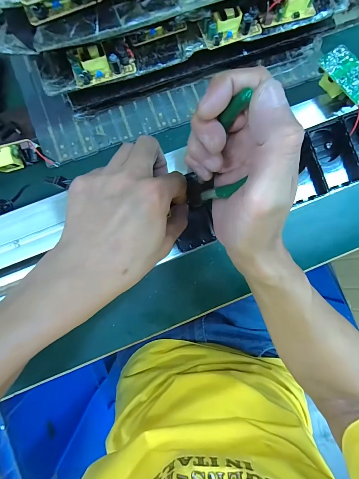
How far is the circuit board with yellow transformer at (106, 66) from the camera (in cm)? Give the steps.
Opposite edges: (72, 70), (133, 53)
Real size: about 6.6 cm
Size in pixels = sqrt((133 - 72)^2 + (70 - 53)^2) = 63 px
Focal length: about 260 px
Depth = focal length * real size / size in pixels = 260 * 6.6 / 63 = 27.2 cm
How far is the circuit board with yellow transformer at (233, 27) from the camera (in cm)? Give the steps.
Opposite edges: (200, 32), (258, 16)
Real size: about 6.5 cm
Size in pixels = sqrt((258 - 200)^2 + (32 - 16)^2) = 60 px
Depth = focal length * real size / size in pixels = 260 * 6.5 / 60 = 28.2 cm
